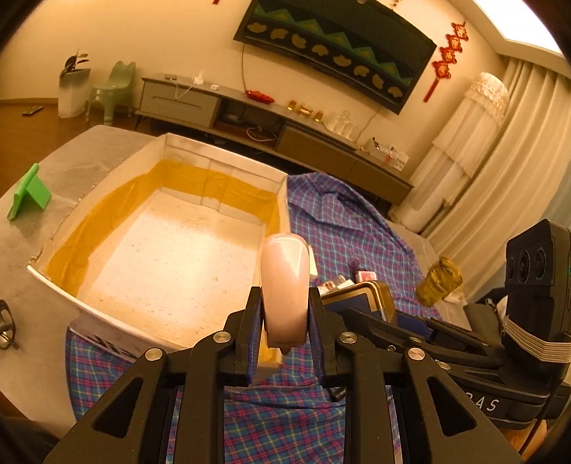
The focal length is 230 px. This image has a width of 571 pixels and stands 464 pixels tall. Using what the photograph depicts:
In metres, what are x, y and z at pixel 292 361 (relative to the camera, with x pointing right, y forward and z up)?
(0.010, 0.262, -0.168)

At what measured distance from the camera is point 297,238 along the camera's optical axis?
109 millimetres

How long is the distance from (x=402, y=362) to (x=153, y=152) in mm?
383

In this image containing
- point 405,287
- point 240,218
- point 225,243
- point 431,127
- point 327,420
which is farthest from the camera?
point 431,127

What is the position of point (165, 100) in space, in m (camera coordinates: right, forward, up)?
(-0.828, 1.227, 0.919)

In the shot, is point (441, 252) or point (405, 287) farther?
point (441, 252)

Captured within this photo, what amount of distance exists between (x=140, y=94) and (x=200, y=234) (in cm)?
193.6

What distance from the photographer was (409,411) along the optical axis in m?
0.045

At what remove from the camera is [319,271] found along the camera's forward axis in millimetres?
402

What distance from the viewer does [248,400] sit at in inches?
7.69

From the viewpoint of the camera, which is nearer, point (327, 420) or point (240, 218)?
point (327, 420)

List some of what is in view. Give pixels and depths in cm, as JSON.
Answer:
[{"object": "white box", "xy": [168, 248], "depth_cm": 30.6}, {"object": "pale pink stapler", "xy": [284, 285], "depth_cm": 10.2}]

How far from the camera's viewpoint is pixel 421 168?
168.3cm

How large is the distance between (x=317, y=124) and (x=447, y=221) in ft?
4.690

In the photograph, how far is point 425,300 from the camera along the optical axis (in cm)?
46.0

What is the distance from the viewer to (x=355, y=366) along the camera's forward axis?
0.207 ft

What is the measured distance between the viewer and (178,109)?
4.218 ft

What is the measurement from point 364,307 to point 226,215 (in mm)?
338
